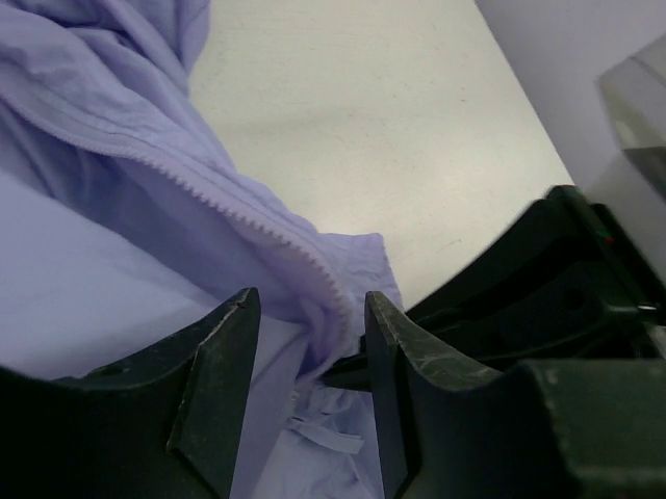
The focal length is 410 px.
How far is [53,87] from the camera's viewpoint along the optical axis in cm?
18.2

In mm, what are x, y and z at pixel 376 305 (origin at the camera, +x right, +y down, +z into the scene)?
(16, 16, 126)

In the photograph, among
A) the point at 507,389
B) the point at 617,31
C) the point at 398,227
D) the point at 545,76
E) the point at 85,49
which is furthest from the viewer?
the point at 545,76

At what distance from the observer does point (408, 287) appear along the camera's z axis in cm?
33.0

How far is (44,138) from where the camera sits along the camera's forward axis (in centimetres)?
19.5

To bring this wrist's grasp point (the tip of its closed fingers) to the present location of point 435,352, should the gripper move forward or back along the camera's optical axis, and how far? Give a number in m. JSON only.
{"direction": "back", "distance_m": 0.061}

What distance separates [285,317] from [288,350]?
16mm

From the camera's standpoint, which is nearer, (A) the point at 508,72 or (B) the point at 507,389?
(B) the point at 507,389

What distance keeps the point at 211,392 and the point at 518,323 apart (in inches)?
4.42

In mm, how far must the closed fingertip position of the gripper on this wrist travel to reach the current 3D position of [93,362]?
84

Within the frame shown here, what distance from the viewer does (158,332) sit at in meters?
0.166

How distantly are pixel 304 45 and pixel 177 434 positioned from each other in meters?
0.350

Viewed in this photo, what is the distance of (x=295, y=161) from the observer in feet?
0.996

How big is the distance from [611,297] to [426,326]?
7.1 centimetres

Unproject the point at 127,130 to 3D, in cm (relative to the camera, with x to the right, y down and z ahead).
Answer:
(-8.8, -5.5, 18.1)

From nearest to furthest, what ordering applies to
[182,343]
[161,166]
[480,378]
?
[480,378] < [182,343] < [161,166]

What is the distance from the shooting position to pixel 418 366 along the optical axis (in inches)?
3.08

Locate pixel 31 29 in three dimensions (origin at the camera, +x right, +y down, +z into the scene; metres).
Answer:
(-0.136, -0.104, 0.187)

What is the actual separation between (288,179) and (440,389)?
0.832ft

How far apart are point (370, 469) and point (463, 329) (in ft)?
0.409

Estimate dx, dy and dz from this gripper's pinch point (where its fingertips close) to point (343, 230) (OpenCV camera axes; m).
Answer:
(0.020, -0.034, 0.160)

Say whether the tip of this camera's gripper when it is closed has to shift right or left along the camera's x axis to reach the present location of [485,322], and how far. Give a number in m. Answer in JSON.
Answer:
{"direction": "right", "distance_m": 0.069}

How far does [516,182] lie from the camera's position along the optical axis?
1.621ft

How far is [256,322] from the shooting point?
155mm

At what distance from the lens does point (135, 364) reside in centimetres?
8.1

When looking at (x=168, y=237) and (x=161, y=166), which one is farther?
(x=168, y=237)

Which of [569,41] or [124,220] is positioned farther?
[569,41]
